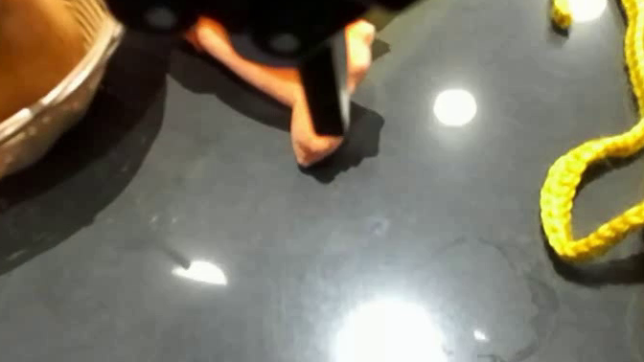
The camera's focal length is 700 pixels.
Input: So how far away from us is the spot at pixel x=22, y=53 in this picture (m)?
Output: 0.285 m.
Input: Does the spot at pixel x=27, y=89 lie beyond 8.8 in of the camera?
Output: Yep.
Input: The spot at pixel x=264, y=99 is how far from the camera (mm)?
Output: 326 mm.
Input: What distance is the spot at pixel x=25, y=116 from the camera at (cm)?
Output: 27.2 cm.
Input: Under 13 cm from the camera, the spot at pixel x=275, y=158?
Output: Nope.
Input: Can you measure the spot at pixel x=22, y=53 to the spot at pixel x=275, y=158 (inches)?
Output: 4.2 in.
